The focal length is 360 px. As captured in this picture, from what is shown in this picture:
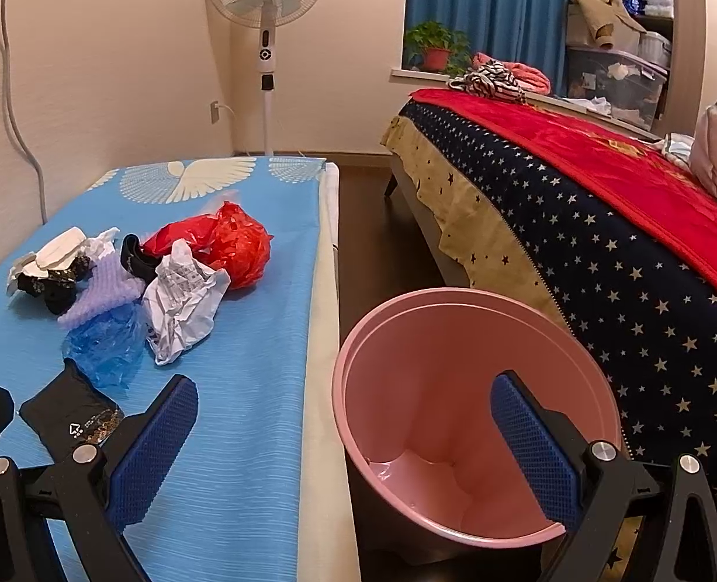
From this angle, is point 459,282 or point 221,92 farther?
point 221,92

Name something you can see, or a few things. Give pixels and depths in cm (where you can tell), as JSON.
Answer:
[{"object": "pink bin", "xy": [461, 393], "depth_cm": 40.6}, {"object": "packet", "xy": [69, 416], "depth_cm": 17.8}, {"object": "cable", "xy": [7, 71]}]

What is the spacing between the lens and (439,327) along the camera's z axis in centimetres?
36.3

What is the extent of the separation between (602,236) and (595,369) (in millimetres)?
124

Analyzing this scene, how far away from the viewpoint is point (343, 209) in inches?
52.84

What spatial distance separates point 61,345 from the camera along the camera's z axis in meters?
0.238

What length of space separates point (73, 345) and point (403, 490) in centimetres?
44.0

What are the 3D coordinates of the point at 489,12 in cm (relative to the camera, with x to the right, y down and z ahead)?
(87.9, -179.5, 169.8)

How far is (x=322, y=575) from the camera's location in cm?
13.6

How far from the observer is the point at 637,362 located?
231mm

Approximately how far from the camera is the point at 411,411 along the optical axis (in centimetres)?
43.9

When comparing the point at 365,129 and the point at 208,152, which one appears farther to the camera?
the point at 365,129

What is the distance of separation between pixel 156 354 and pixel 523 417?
247 millimetres

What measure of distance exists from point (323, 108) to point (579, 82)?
180.8cm

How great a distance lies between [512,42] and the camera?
5.873 ft

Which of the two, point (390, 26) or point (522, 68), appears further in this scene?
point (522, 68)

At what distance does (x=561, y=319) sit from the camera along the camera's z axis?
0.338 m

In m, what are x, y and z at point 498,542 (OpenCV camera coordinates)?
(0.082, 0.145, 0.158)
